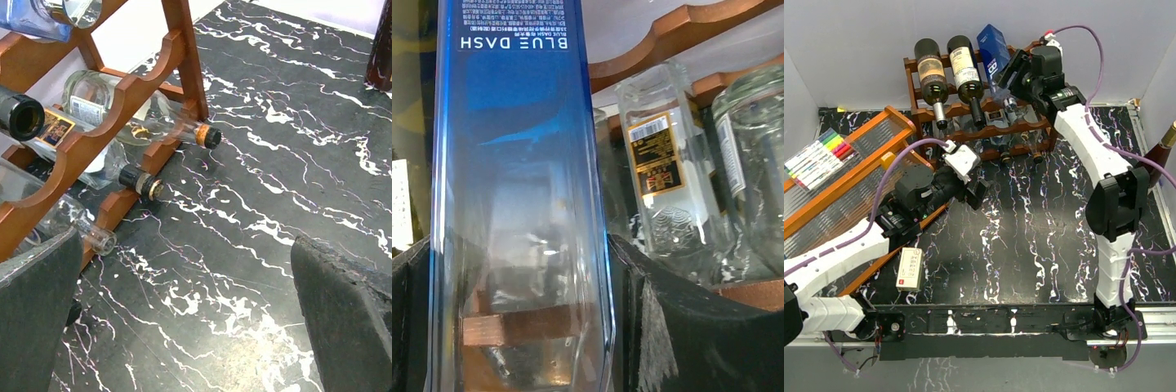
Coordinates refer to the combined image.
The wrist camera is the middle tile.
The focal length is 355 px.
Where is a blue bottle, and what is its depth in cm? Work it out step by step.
Location: (521, 204)
Edge pixels: (432, 195), (600, 195)
Span in the image = 600 - 432 = 168 px
True span: about 5.8 cm
Distance = focal length * true span / span in the image = 355 * 5.8 / 168 = 12.3 cm
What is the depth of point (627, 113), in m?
0.36
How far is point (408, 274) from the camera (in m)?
0.10
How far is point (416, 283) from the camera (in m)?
0.11
